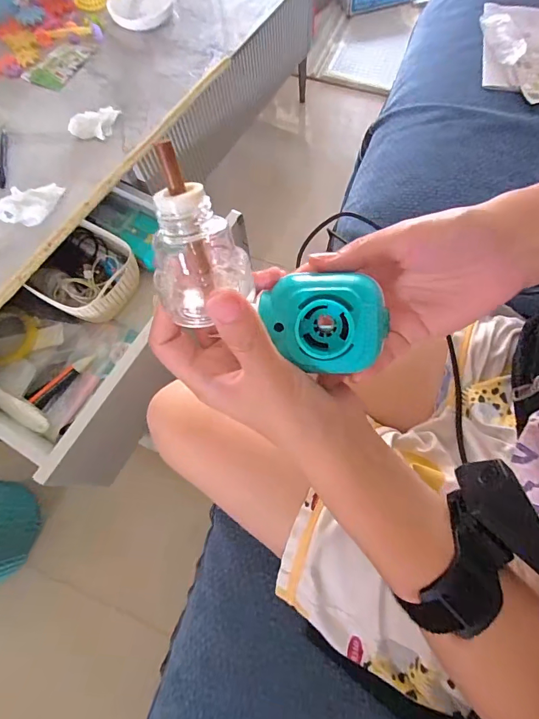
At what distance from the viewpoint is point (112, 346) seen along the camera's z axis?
723 millimetres

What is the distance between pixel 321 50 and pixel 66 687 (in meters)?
2.318

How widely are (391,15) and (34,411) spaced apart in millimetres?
1661

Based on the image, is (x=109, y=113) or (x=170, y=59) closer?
(x=109, y=113)

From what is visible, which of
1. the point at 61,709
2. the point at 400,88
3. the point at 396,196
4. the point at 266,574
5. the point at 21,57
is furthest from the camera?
the point at 61,709

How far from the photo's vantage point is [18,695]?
1.427m

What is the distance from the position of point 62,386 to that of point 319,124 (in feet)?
3.743

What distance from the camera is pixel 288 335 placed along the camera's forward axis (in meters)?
0.203

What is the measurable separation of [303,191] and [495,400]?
987mm

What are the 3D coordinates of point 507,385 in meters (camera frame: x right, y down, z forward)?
(0.236, 0.022, 0.392)

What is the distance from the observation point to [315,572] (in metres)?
0.371

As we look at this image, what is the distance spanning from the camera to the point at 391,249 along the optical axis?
21.0 centimetres

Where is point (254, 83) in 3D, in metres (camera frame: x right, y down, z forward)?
(-0.035, -0.683, 0.911)

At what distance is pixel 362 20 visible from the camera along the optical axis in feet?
4.189

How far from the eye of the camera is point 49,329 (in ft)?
2.298

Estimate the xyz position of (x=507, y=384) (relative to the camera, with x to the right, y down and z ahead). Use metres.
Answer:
(0.238, 0.020, 0.394)

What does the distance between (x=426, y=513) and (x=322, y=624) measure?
22.1cm

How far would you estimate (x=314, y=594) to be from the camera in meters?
0.379

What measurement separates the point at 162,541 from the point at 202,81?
3.410 ft

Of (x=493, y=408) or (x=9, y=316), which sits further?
(x=9, y=316)

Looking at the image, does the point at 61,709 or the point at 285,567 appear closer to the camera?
the point at 285,567

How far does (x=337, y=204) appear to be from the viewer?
1210 millimetres

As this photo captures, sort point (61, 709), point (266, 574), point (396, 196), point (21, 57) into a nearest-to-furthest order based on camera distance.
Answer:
point (266, 574) < point (396, 196) < point (21, 57) < point (61, 709)
